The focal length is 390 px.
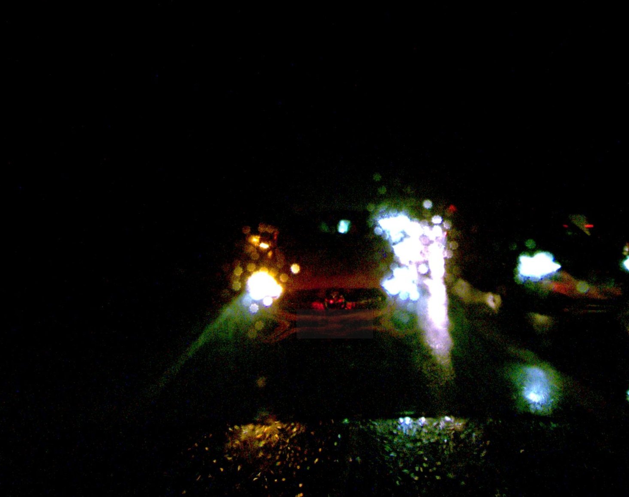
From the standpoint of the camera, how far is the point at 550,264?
15.4ft

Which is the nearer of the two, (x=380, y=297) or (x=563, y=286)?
(x=380, y=297)

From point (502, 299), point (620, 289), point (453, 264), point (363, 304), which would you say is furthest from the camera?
point (453, 264)

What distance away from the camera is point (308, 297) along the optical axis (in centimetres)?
385

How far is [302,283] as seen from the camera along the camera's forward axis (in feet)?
13.4

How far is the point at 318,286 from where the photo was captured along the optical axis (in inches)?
156

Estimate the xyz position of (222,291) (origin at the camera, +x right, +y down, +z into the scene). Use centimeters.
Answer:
(-176, 83, 787)

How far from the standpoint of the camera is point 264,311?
13.5ft

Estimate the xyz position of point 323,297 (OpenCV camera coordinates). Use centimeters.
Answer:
(9, 47, 383)

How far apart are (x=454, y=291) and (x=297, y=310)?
4.42m

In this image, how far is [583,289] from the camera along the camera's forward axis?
444cm

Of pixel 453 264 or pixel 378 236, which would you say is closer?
pixel 378 236

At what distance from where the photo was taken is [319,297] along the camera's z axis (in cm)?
381

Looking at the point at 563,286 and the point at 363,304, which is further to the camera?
the point at 563,286

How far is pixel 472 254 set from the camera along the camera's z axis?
6324mm

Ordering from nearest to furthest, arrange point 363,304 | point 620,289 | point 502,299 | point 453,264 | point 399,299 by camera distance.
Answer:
point 363,304
point 399,299
point 620,289
point 502,299
point 453,264

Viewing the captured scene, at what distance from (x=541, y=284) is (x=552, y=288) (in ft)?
0.53

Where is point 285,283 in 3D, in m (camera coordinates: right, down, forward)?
(-0.30, 0.37, 4.18)

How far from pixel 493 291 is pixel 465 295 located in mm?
1582

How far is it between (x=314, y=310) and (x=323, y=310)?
85 millimetres

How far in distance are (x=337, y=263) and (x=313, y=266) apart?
0.31 m

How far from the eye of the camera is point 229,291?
25.6 feet

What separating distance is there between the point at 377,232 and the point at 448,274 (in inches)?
122
